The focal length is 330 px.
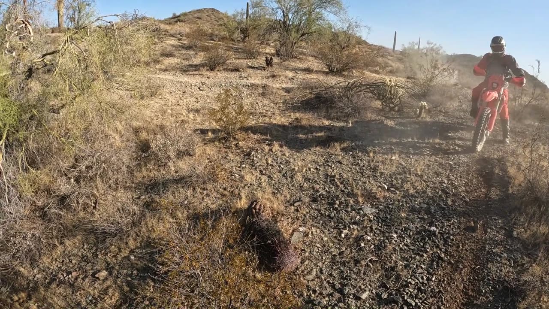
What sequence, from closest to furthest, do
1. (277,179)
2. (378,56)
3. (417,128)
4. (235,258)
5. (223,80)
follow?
(235,258) < (277,179) < (417,128) < (223,80) < (378,56)

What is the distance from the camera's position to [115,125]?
22.1 feet

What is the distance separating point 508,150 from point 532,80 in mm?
9812

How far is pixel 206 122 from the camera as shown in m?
7.84

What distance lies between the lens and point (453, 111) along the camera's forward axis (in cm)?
841

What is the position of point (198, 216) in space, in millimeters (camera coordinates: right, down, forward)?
(-1106, 894, 4758)

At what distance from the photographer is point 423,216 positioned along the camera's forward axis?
182 inches

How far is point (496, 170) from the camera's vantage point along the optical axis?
17.9 feet

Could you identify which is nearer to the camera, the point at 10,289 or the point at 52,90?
the point at 10,289

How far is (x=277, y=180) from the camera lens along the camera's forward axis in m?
5.59

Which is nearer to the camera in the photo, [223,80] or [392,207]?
[392,207]

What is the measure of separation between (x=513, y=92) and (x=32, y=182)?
1378cm

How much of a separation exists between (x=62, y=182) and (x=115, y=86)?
2.04 m

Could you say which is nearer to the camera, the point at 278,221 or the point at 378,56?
the point at 278,221

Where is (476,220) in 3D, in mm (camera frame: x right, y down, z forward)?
(2727, 895, 4426)

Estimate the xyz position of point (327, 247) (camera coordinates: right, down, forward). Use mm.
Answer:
(686, 1208, 4242)

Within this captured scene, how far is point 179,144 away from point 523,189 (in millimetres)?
5676

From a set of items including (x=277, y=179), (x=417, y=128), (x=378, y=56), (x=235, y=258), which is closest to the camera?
(x=235, y=258)

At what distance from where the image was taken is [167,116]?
26.2ft

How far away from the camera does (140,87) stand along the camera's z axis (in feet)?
24.8

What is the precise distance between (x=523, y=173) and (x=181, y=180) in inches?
216

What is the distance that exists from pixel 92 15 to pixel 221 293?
6.99m

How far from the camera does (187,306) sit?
348 cm
